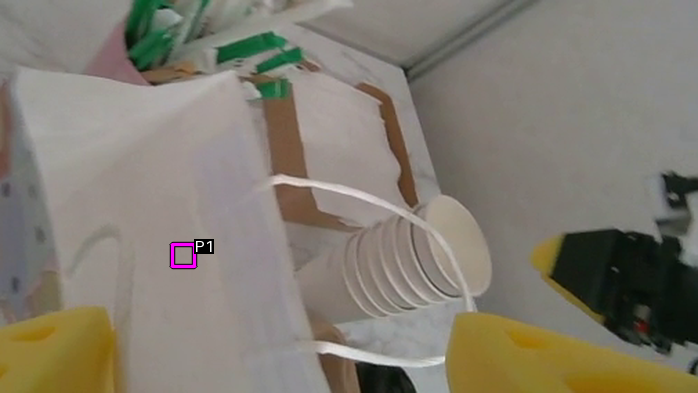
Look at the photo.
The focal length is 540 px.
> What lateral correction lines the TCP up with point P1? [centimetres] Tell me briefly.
About 4 centimetres left.
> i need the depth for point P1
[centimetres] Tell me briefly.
23 centimetres, roughly.
